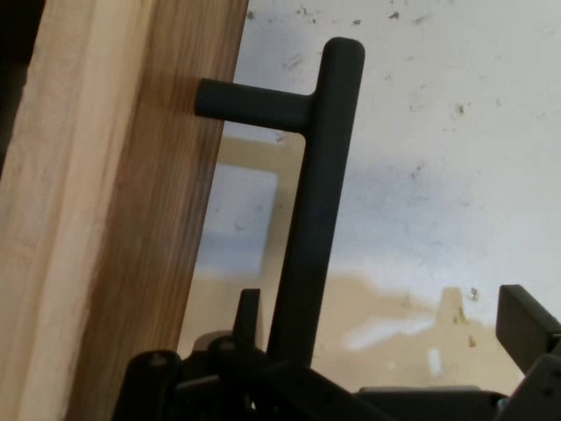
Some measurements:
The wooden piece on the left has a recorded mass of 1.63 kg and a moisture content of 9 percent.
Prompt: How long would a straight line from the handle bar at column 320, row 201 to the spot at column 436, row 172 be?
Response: 0.096 metres

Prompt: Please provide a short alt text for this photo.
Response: Black bar handle on a wooden edge

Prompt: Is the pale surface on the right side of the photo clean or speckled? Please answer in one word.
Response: Speckled

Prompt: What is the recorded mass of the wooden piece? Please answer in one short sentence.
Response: The recorded mass of the wooden piece is 1.63 kg.

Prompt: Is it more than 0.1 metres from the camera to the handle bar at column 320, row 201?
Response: yes

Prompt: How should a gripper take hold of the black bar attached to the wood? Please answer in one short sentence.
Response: It should close its fingers around the long section of the bar and pull gently.

